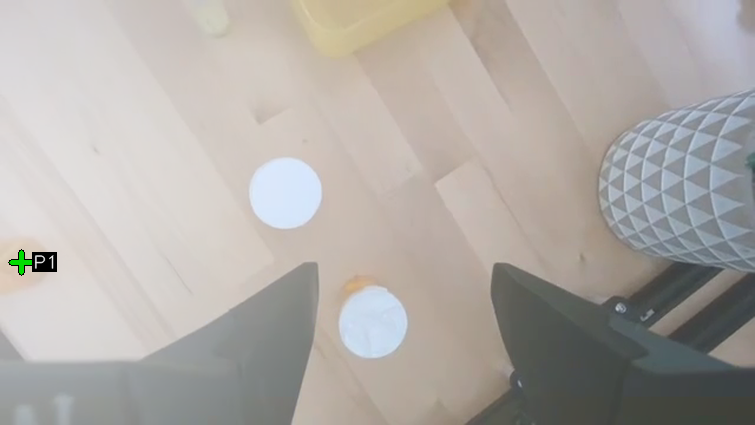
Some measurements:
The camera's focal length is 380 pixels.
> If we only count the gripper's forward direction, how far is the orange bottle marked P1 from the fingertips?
about 13.1 cm
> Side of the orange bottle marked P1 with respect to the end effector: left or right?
left
